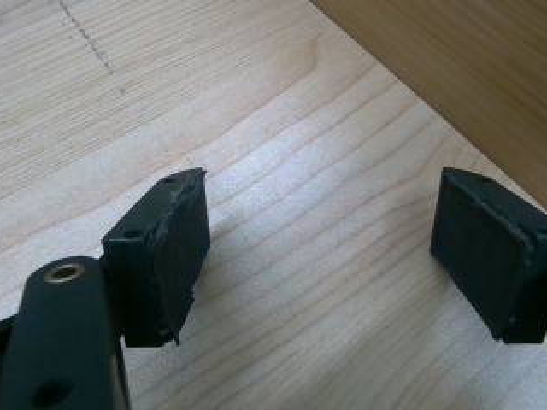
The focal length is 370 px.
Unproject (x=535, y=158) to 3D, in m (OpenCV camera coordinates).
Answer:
(0.073, -0.013, 0.098)

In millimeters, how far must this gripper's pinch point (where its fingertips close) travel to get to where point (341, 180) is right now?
10

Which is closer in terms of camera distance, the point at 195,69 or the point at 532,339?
the point at 532,339

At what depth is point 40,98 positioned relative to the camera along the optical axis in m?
0.131

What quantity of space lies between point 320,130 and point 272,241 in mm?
41

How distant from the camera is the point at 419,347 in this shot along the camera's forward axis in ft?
0.296

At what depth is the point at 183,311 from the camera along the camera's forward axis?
0.081m

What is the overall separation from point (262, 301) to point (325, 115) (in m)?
0.064

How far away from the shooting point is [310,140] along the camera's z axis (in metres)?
0.119

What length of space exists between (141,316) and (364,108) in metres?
0.093

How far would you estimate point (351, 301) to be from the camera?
96 mm

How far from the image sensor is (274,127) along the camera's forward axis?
0.122 m

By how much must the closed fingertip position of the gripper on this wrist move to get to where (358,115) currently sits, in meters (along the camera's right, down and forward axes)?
(0.011, -0.032, 0.012)

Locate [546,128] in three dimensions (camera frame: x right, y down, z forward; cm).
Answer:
(7.0, -2.0, 9.1)

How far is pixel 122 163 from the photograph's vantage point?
0.388 feet

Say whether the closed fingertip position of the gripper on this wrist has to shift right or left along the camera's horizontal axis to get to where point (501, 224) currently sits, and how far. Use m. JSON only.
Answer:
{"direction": "right", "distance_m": 0.026}

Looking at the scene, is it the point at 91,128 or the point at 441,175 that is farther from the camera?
the point at 91,128

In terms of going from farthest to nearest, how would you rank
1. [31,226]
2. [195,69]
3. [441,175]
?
[195,69], [31,226], [441,175]

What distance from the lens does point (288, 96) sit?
12.7 centimetres

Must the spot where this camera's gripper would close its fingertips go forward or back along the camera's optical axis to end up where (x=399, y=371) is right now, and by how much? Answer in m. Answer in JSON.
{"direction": "back", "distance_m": 0.023}

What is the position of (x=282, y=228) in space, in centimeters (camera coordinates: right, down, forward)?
(0.3, 0.7, 10.6)

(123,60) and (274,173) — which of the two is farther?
(123,60)

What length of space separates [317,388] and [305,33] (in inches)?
4.77

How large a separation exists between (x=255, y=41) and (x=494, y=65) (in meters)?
0.083

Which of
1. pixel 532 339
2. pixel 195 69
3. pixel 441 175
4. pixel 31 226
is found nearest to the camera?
pixel 532 339

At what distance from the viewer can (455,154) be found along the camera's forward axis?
0.374 feet

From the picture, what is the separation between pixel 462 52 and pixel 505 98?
0.018m
